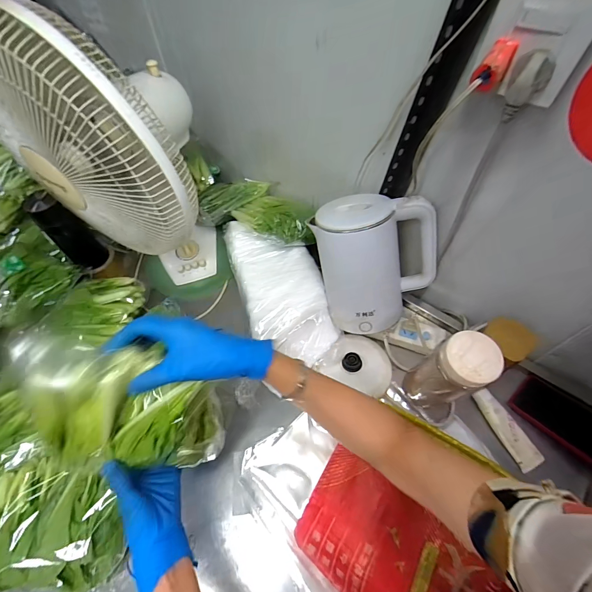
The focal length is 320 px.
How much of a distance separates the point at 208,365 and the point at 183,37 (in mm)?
725

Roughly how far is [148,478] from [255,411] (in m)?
0.221

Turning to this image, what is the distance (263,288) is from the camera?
0.649 meters

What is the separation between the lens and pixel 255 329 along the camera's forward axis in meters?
0.595

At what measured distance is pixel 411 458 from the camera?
323 millimetres

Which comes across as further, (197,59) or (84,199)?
(197,59)

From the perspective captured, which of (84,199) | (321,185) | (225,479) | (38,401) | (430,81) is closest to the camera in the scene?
(38,401)

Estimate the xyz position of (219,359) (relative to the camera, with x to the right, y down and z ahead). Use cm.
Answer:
(-7.6, 6.3, 31.2)

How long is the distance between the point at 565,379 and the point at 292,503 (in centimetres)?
53.1

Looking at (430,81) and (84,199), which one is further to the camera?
(84,199)

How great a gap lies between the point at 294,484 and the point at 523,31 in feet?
2.014

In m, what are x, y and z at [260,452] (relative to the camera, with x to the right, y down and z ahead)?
(-0.060, 0.261, 0.528)

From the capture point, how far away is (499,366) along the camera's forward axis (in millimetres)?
397

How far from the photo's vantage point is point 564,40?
0.952ft

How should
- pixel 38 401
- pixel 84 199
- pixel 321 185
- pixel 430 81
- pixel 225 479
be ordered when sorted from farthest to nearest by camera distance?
pixel 321 185, pixel 225 479, pixel 84 199, pixel 430 81, pixel 38 401

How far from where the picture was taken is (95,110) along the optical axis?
0.334 metres

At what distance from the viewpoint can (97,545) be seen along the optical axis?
0.429 m

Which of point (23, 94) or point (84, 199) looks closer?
point (23, 94)

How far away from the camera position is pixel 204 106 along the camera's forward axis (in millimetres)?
752

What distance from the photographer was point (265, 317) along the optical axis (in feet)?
1.971

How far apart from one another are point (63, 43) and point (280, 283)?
0.451 meters

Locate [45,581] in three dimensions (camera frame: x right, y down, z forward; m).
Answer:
(-0.321, 0.367, 0.405)

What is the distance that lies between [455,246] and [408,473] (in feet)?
1.676
